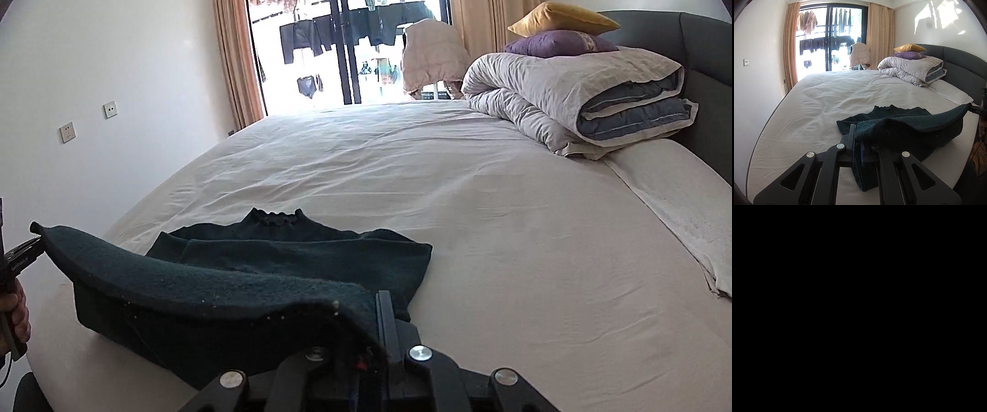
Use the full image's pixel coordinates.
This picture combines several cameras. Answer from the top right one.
please estimate depth for the white bed sheet at pixel column 829, row 107
Use cm. -> 49.1
Depth of pixel column 882, row 151 from the viewer in cm? -> 7.1
closer to camera: pixel column 885, row 92 or pixel column 882, row 51? -> pixel column 885, row 92
Tell me the distance from the camera to pixel column 818, row 46. Use cm. -> 289.9
How far is pixel column 877, row 163 from me, looking through this camera in cm? -> 6.4
Looking from the camera, how much further away is pixel column 804, row 80 than pixel column 923, row 103 in cm? -> 37.0
What is the direct line distance between pixel column 804, row 80 and pixel column 923, row 103 in cm? -> 116.2
